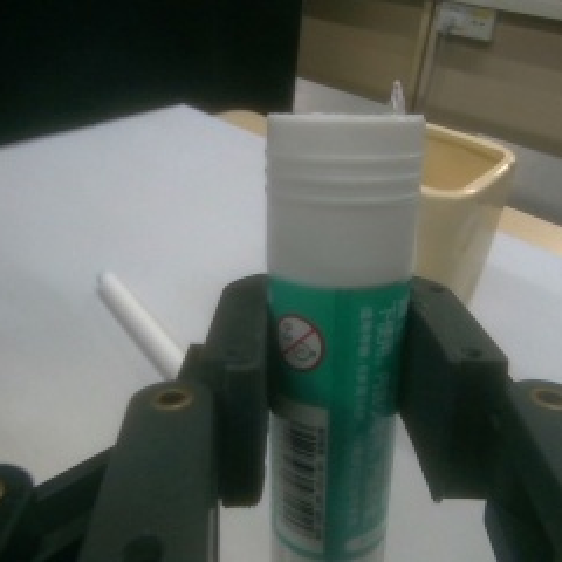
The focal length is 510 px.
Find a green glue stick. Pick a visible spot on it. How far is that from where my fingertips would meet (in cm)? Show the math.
Where the fingertips would meet: pixel (327, 310), depth ≈ 11.2 cm
Green glue stick: pixel (345, 158), depth ≈ 7.6 cm
Ahead = object depth - fingertip depth = 7.6 - 11.2 = -3.6 cm
Right of the fingertips ≈ 0.0 cm
Down from the fingertips ≈ -2.5 cm
Straight-line distance = √(ahead² + right² + down²) = √((-3.6)² + 0.0² + (-2.5)²) = 4.4 cm
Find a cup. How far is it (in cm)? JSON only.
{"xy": [455, 174], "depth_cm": 27.8}
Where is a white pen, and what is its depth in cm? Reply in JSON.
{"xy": [134, 317], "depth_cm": 29.0}
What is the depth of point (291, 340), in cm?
8.7
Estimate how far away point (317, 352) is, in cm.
8.5
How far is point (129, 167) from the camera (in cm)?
47.1
